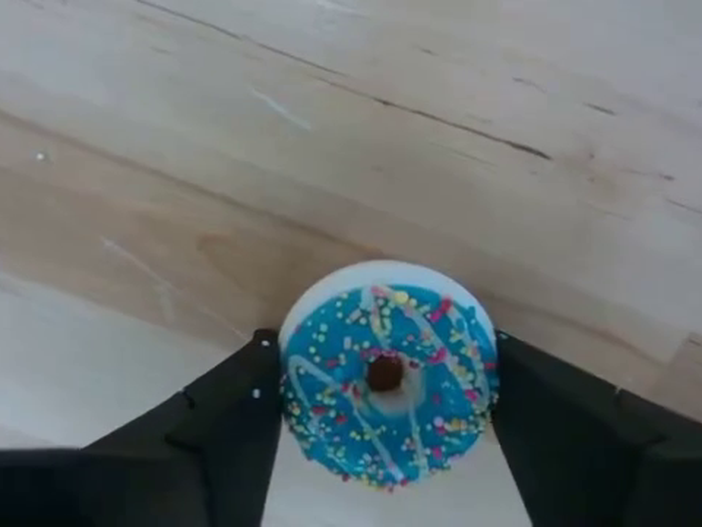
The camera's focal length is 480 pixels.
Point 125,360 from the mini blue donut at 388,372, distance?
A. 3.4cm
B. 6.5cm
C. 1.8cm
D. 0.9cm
B.

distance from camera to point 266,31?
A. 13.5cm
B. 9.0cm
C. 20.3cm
B.

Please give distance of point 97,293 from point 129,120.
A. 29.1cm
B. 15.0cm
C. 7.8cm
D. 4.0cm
D.

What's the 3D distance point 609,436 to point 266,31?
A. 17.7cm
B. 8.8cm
B.

